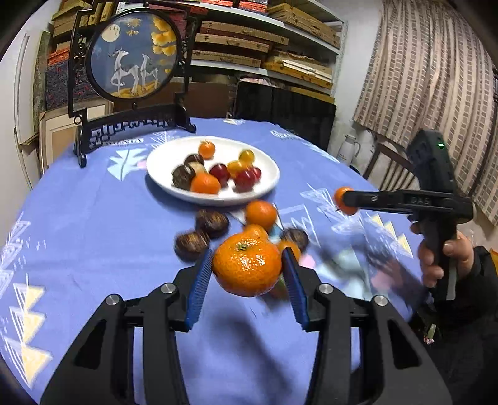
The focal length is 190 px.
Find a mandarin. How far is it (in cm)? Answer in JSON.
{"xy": [247, 267], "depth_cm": 10.3}
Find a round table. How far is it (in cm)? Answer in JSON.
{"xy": [93, 218], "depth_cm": 22.3}
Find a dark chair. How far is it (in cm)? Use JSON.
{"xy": [286, 109], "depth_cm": 139.3}
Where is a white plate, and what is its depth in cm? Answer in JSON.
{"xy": [174, 153], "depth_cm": 39.2}
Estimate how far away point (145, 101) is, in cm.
102.6
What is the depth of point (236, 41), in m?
0.985
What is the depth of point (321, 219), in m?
0.327
